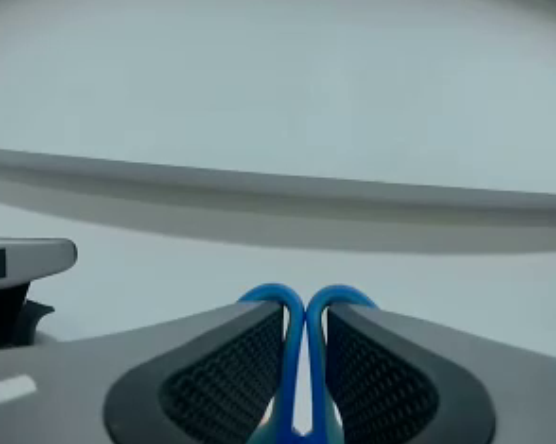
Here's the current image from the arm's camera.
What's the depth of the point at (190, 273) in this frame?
About 32.7 inches.
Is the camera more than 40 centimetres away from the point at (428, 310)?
yes
